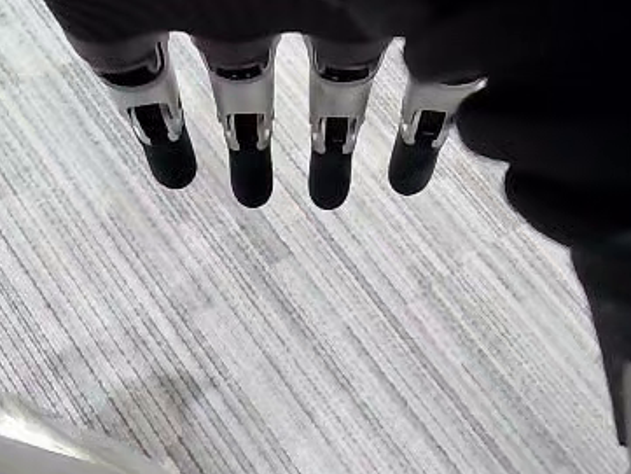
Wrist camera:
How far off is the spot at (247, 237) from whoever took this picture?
approx. 60.5 centimetres
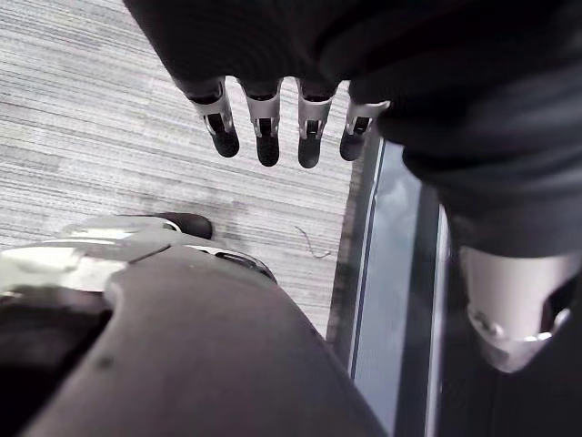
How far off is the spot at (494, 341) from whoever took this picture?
approx. 9.0 centimetres
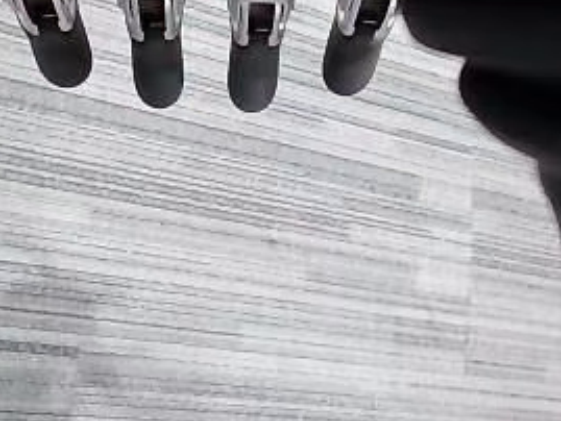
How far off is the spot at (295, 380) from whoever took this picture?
approx. 67.7 centimetres
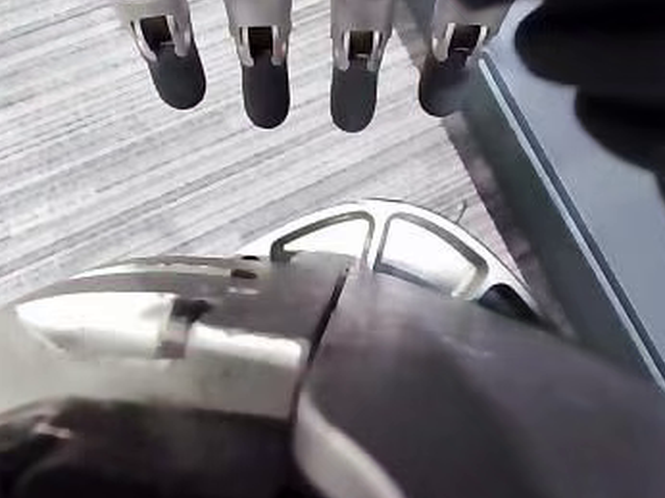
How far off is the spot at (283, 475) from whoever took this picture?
approx. 8.1 centimetres
